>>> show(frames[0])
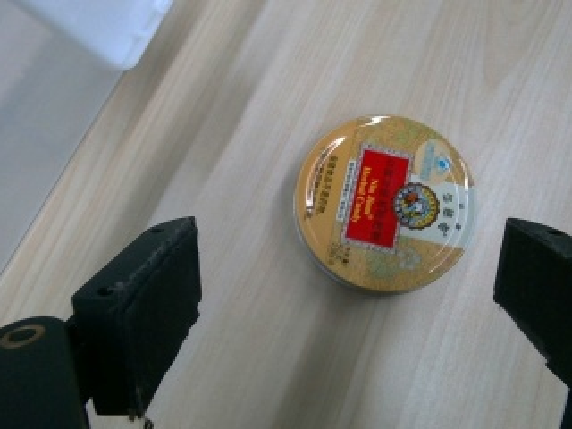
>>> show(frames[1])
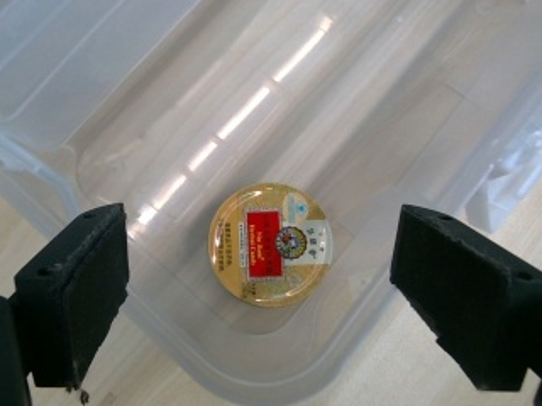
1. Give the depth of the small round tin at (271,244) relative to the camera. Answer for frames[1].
20.5 centimeters
